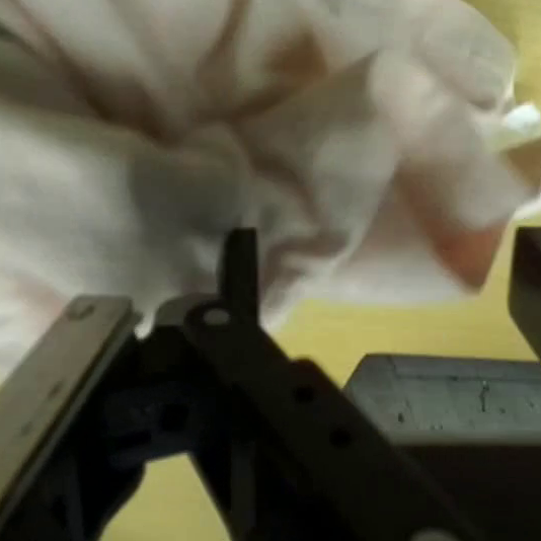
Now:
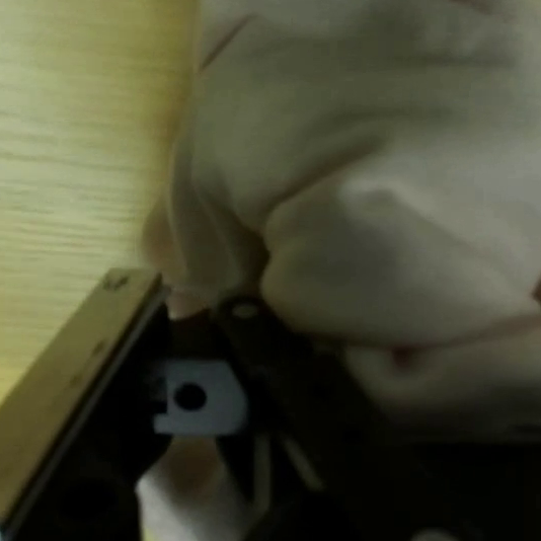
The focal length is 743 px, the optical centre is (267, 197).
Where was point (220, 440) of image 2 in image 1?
on the gripper
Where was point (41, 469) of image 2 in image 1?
on the gripper
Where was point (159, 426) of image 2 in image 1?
on the gripper
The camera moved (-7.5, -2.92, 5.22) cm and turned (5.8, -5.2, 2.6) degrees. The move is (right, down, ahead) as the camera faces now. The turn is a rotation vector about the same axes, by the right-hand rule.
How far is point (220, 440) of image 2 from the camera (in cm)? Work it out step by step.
In image 1: it moves with the camera, so can't triangulate
Depth ~ 12.3 cm
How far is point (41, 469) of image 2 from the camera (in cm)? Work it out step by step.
In image 1: it moves with the camera, so can't triangulate
Depth ~ 8.6 cm
